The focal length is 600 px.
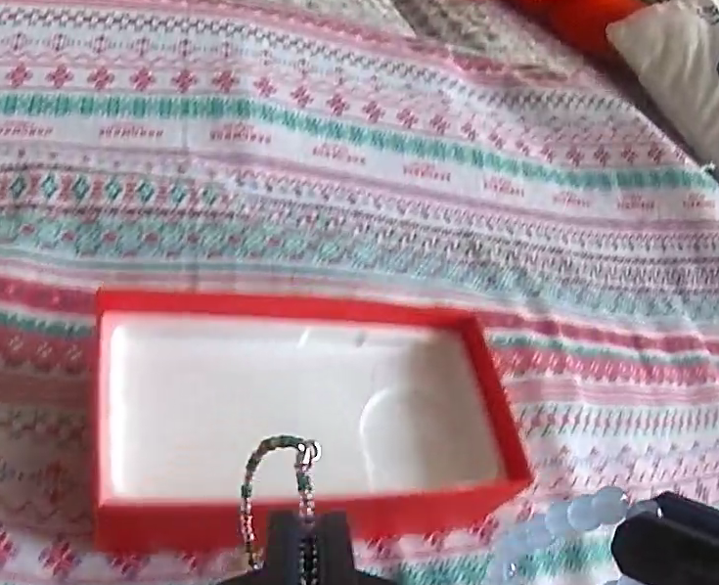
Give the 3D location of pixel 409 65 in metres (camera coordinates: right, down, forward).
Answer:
(0.044, -0.192, 0.481)

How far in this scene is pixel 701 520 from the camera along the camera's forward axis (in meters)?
0.14

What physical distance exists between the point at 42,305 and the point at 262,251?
116 mm

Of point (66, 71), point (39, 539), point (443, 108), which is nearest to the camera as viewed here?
point (39, 539)

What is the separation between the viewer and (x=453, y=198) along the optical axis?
440mm

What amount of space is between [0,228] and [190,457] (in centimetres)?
15.6

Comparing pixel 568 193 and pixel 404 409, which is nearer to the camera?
pixel 404 409

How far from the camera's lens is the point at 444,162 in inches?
17.70

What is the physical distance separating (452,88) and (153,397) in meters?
0.38

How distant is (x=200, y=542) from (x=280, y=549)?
131 millimetres

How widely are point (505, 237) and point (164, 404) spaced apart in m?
0.30

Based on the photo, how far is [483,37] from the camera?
68.0 cm

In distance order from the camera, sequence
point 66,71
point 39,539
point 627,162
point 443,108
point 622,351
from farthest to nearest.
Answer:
point 627,162 > point 443,108 > point 622,351 > point 66,71 > point 39,539

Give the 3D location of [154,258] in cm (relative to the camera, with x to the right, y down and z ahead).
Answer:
(-10.3, -1.9, 29.1)

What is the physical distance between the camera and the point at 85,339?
25.9 centimetres

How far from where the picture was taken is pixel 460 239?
0.42m

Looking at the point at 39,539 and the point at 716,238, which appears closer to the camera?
the point at 39,539

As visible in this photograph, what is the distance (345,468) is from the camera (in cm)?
23.4

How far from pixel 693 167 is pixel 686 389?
0.731ft

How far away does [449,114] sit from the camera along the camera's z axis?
1.543 ft

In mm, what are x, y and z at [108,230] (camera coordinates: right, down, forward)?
(-127, -35, 288)

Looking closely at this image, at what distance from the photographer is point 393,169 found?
0.43 meters

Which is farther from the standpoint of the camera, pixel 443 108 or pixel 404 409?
pixel 443 108
